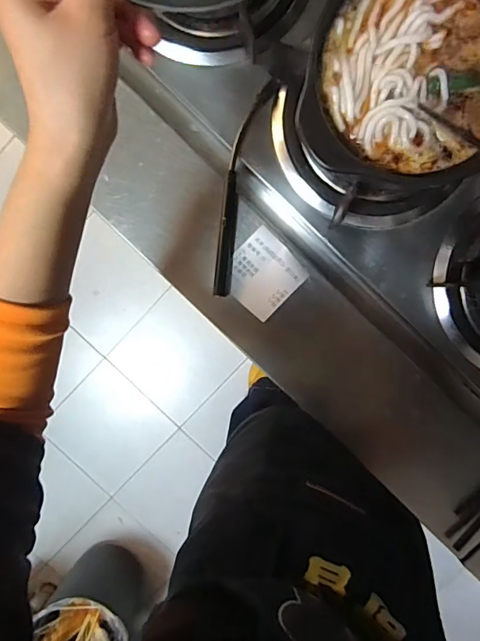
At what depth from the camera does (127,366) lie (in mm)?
1352

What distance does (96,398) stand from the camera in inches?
54.10

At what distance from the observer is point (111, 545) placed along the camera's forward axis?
1.326 m

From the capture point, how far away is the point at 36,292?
28.8 centimetres

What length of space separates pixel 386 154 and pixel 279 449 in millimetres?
384

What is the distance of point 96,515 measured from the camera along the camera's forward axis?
53.73 inches

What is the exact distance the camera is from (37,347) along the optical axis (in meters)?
0.308

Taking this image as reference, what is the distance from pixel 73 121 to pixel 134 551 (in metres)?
1.329

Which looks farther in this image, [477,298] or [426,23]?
[477,298]

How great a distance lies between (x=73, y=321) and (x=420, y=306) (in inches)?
41.13

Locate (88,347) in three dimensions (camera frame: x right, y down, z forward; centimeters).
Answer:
(-44.0, 7.7, 134.7)

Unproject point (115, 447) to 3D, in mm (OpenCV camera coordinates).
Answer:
(-372, 379, 1385)

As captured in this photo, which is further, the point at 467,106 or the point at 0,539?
the point at 467,106

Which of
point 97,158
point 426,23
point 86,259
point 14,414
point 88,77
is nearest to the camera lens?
point 88,77

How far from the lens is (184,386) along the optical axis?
1.338 meters

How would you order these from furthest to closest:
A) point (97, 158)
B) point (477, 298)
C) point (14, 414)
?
point (477, 298) > point (14, 414) > point (97, 158)

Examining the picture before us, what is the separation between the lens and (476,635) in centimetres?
138.9

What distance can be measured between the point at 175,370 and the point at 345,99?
1.052 meters

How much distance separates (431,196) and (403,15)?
0.213m

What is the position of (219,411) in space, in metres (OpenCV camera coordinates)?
(-0.055, 0.252, 1.283)

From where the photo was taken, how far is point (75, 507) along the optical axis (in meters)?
1.387

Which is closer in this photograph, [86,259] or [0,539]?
[0,539]

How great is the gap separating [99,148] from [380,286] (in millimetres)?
347
